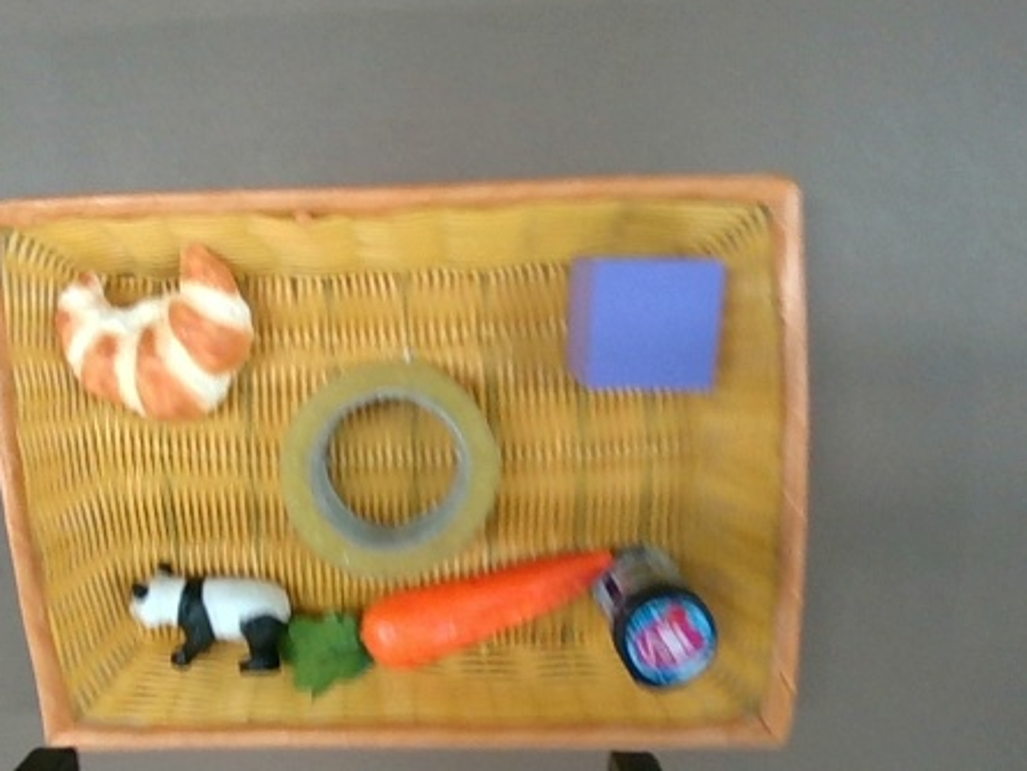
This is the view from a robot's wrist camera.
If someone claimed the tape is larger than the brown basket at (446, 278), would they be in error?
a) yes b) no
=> a
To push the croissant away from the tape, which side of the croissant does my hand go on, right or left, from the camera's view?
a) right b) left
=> a
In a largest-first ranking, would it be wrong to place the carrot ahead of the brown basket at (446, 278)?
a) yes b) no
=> a
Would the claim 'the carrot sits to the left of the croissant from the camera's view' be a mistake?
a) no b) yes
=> b
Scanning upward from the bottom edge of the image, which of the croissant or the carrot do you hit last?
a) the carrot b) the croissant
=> b
